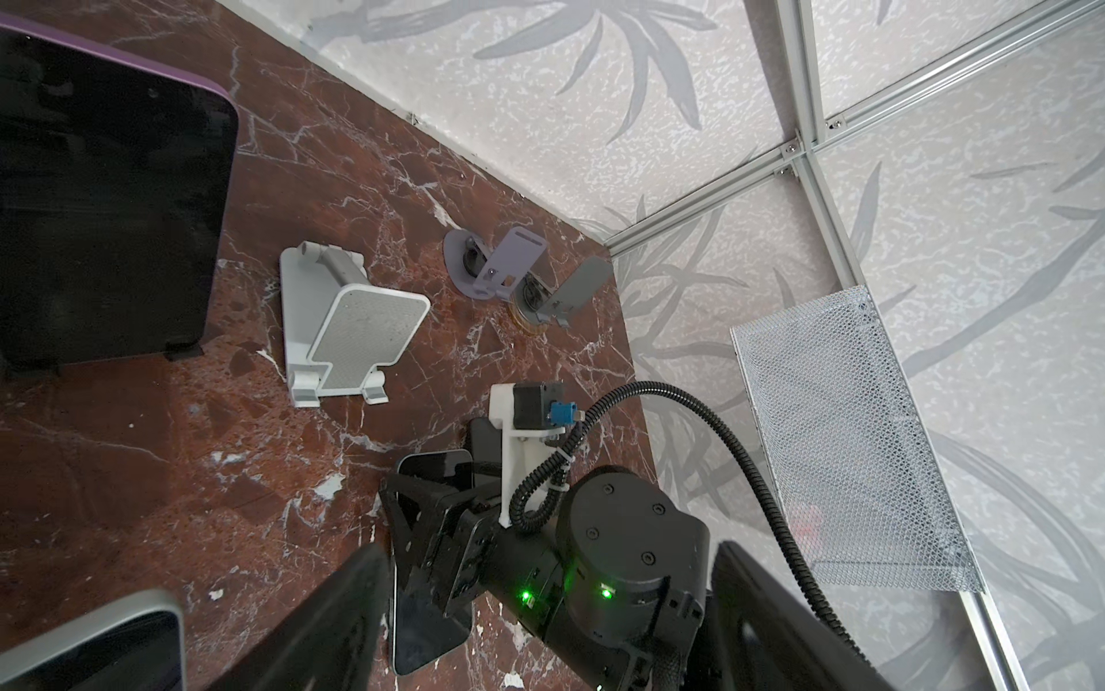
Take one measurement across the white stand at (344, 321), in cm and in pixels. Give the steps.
True size ≈ 10.3 cm
Edges: (284, 325), (423, 318)
Apparent size = sqrt((423 - 284)^2 + (325 - 318)^2) = 139 px
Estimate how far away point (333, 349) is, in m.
0.261
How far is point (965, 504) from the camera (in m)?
0.513
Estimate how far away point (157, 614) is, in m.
0.112
